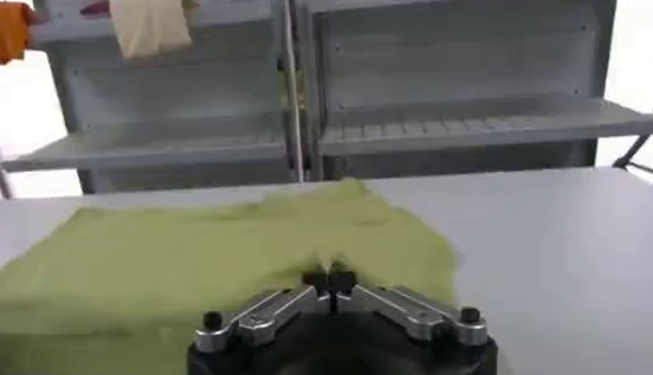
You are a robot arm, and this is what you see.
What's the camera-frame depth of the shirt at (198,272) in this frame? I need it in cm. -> 42.2 cm
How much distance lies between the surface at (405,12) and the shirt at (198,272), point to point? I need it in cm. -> 116.9 cm
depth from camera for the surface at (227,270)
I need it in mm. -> 423 mm
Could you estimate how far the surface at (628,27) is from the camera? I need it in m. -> 1.264 m
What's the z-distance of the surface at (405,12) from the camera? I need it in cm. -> 129.7 cm
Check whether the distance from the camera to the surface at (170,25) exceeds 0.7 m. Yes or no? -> yes
